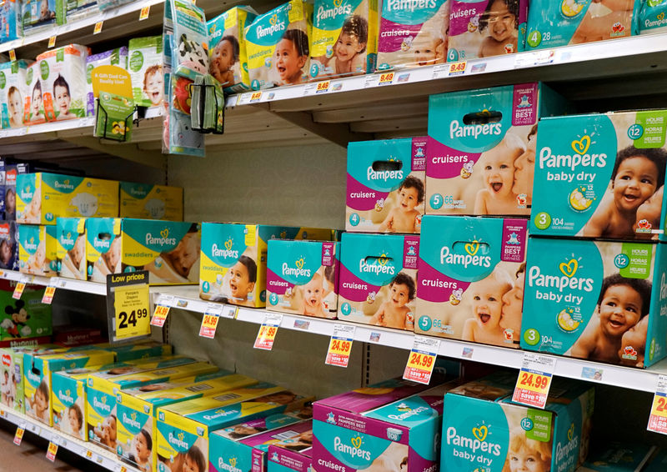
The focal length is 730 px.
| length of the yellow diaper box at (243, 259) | 0.35 meters. |
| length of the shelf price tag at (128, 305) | 0.18 meters. |
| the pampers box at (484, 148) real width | 0.24 meters. |
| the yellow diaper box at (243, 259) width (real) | 0.23 meters. |
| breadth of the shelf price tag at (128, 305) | 0.11 meters. |
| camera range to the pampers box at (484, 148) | 1.39 meters. |
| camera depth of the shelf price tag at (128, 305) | 1.92 meters. |
